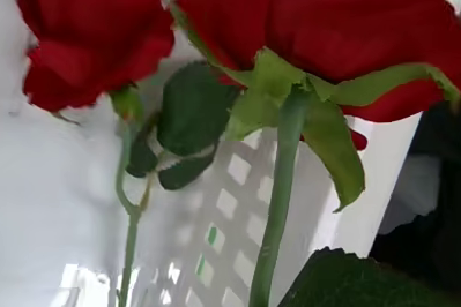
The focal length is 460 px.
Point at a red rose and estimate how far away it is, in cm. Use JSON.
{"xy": [88, 30], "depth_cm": 20.6}
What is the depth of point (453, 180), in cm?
101.4
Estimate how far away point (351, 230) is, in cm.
46.0
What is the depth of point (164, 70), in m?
0.290
